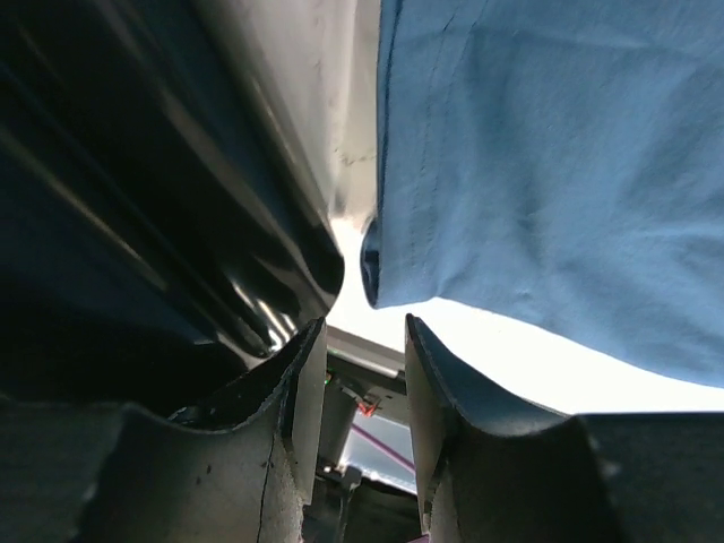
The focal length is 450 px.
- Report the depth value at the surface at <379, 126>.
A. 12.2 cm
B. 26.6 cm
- A
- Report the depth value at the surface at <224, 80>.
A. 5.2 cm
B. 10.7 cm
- B
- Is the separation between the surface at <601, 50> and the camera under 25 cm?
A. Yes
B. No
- A
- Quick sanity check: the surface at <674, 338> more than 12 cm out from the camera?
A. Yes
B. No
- A
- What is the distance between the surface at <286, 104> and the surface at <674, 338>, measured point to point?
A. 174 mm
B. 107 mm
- A
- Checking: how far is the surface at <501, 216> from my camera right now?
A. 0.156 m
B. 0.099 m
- A
